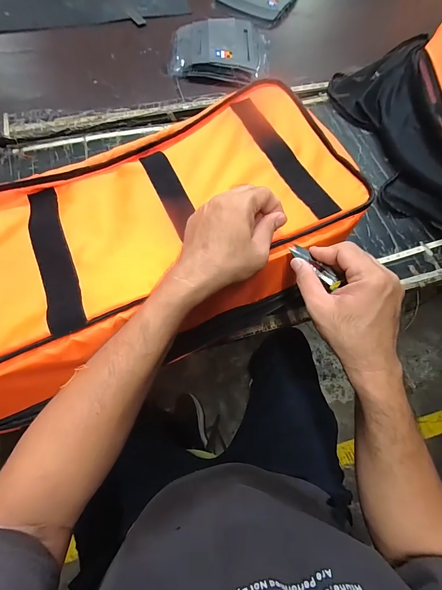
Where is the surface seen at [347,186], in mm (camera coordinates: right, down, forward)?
(177, -152, 408)

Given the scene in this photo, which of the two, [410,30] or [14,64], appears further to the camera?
[410,30]

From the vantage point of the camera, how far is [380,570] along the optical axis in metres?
0.221

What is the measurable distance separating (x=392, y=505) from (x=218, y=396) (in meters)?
0.953

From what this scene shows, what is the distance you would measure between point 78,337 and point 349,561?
1.033 ft

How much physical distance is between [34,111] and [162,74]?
0.352m

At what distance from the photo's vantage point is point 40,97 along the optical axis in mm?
752

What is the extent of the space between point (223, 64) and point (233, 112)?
462mm

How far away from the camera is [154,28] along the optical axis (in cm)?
88.2

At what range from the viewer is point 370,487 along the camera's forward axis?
1.019 feet

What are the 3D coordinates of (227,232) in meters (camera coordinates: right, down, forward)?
(0.006, -0.058, 0.273)

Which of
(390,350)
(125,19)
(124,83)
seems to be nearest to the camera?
(390,350)

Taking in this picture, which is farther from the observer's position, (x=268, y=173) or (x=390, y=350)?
(x=268, y=173)

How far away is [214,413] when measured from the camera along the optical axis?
1.178 metres

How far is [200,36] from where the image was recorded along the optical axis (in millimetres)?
825

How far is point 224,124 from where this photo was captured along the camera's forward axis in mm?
446

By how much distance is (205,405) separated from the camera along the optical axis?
3.879 ft

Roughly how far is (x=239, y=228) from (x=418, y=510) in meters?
0.326

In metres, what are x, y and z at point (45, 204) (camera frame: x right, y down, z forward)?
(-0.246, -0.126, 0.406)

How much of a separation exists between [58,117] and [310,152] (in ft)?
2.155

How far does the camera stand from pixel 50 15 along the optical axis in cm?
88.5

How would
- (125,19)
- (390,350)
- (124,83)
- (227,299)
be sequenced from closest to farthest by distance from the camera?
(390,350) < (227,299) < (124,83) < (125,19)
